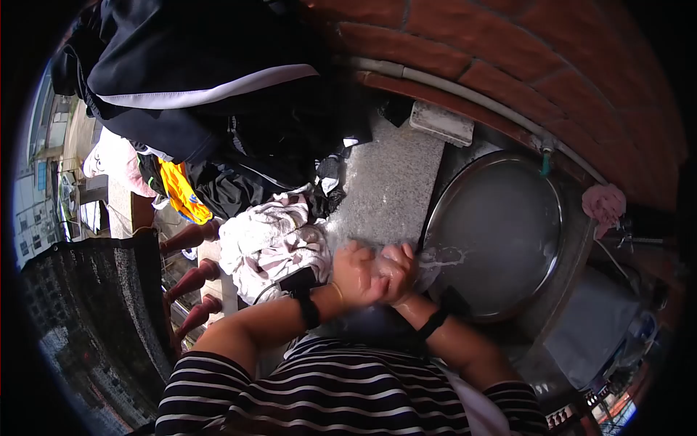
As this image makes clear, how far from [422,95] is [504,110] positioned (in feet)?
0.52

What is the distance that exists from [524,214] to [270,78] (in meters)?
0.62

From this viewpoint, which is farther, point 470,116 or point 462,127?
point 462,127

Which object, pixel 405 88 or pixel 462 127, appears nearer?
pixel 405 88

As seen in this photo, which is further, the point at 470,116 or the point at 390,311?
the point at 390,311

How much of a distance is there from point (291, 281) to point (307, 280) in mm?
27

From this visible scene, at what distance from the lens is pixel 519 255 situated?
1.583 ft

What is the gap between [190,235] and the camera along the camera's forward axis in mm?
787

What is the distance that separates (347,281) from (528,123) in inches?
18.50

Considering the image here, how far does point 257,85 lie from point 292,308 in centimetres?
31.7

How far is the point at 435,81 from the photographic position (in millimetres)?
311

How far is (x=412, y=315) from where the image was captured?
1.261 ft

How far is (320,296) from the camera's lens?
1.212ft

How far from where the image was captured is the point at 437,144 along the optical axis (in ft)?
1.44

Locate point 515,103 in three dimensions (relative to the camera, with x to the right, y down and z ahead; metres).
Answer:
(0.292, -0.202, 0.287)

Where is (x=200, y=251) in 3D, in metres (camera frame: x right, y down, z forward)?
(-0.848, 0.199, 1.002)

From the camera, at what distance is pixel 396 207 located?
45.4 cm

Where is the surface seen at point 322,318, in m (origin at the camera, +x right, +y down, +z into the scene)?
(-0.057, 0.183, 0.367)

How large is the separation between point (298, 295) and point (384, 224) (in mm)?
222

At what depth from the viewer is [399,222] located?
45.6 centimetres

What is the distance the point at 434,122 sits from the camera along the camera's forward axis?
1.328 feet
